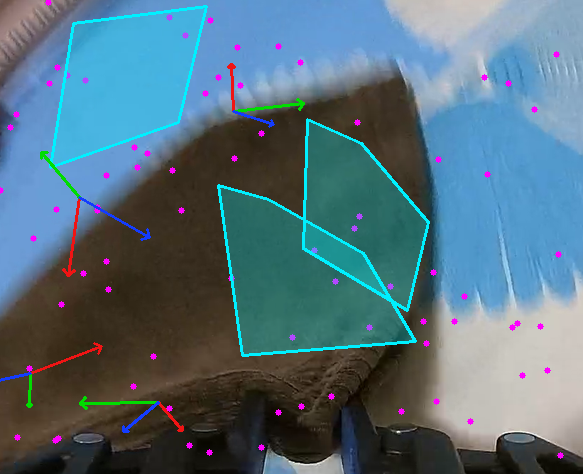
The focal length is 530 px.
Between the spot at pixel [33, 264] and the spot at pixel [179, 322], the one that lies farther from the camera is the spot at pixel [33, 264].
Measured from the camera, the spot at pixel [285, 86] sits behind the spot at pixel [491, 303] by 16.3 centimeters.
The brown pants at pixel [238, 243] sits 24.6 centimeters from the camera.
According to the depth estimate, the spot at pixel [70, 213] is 42.8 centimeters from the camera.
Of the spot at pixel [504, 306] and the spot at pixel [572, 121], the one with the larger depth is the spot at pixel [572, 121].
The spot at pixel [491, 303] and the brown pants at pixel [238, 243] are 11.7 centimeters apart.
